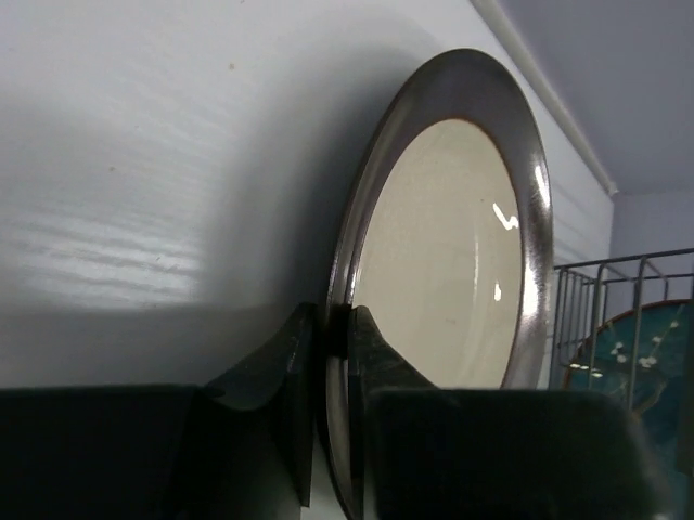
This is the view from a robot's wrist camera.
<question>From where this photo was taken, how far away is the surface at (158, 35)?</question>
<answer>9.9 cm</answer>
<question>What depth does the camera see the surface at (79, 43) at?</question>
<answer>8.7 cm</answer>
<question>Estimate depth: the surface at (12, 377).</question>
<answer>8.1 cm</answer>
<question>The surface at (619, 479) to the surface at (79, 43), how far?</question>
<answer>11.2 cm</answer>
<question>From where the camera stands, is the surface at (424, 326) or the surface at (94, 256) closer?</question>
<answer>the surface at (94, 256)</answer>
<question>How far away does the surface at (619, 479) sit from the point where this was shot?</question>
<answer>3.0 cm</answer>
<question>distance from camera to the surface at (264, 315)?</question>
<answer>12.7 cm</answer>
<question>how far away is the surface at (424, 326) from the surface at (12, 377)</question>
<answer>14.9 cm</answer>
